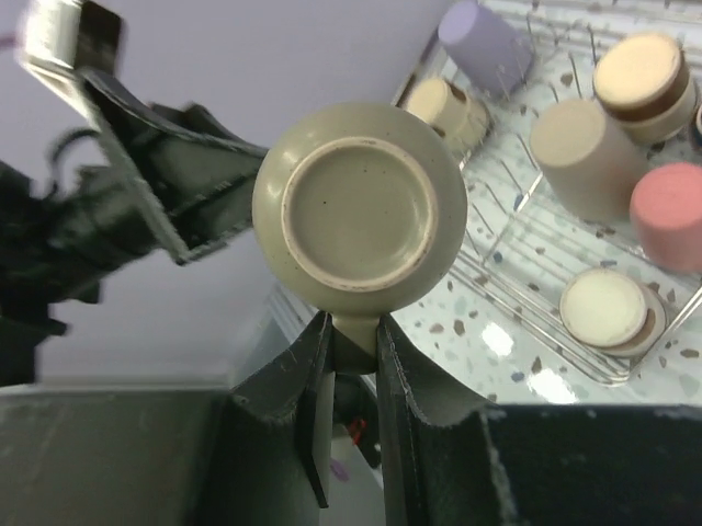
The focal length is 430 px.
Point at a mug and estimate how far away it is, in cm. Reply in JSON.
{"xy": [359, 203], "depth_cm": 11.0}
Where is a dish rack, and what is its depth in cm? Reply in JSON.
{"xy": [524, 247], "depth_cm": 52.0}
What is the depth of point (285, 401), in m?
0.07
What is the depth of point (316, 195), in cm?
10.9
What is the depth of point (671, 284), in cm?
41.3
